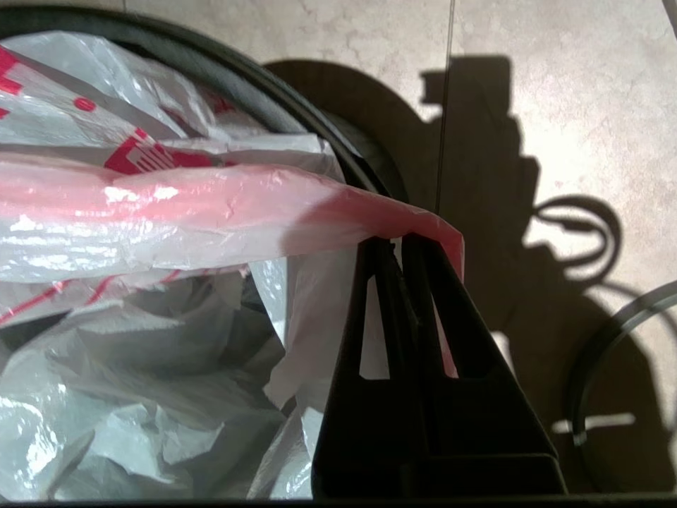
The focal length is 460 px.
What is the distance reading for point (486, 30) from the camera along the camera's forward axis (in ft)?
1.146

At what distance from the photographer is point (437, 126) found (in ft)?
1.238

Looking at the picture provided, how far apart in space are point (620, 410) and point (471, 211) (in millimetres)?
221

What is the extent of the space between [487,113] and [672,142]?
14.0 cm

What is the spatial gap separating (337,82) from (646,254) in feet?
0.959

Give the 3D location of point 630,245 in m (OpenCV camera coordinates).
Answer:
(0.238, -0.007, 0.356)

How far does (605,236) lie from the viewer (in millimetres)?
360

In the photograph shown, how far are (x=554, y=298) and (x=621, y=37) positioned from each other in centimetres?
20.9

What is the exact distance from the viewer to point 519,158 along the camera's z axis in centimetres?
36.6

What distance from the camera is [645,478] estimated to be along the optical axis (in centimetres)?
39.1

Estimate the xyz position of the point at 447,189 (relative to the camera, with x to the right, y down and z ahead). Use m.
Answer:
(0.094, -0.056, 0.388)

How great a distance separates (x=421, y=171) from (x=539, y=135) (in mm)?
99

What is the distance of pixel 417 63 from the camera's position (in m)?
0.369

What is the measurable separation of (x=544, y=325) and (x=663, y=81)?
0.212 metres

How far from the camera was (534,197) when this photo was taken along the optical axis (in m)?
0.369

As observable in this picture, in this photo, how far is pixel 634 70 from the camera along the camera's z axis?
32.7 centimetres

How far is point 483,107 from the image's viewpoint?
1.194 feet

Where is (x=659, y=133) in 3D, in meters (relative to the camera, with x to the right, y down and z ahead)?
(0.245, -0.092, 0.332)
